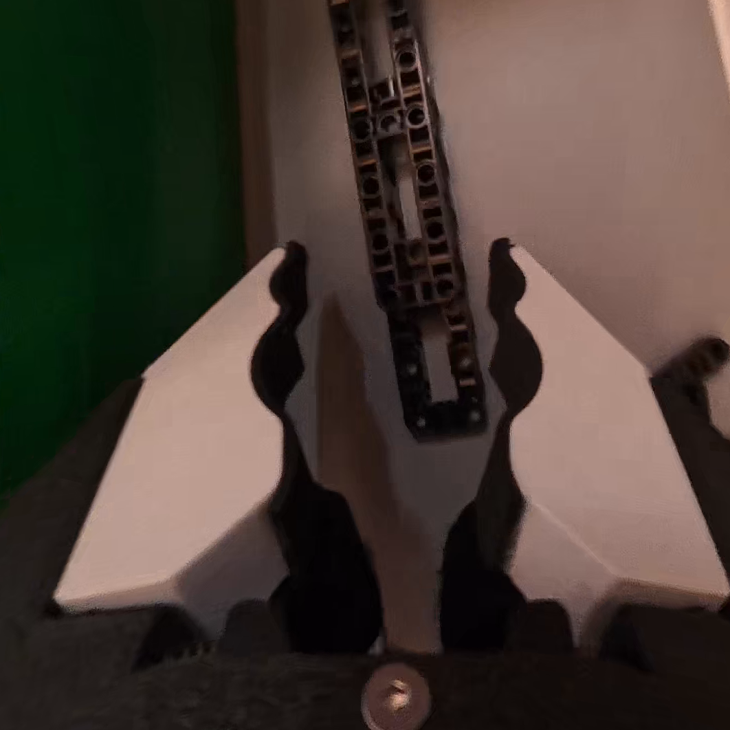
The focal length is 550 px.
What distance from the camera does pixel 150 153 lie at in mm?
128

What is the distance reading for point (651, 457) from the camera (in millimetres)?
77

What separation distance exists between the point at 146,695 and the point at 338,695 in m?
0.017

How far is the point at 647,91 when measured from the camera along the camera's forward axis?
141 mm

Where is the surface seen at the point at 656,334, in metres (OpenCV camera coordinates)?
(0.082, -0.009, 0.147)

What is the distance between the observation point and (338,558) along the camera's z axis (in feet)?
0.594

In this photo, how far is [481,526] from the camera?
0.539 ft

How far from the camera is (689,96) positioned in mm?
138

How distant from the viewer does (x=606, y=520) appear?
0.070 meters

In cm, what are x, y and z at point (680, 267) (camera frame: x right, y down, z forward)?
(8.7, -2.8, 14.3)

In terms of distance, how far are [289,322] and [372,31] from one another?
109mm

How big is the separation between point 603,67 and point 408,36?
0.056m

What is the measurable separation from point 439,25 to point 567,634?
0.163m

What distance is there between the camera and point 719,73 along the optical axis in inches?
5.30

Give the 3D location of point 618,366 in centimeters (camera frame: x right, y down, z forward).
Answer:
(4.4, 0.0, 9.2)

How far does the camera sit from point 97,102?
0.357ft
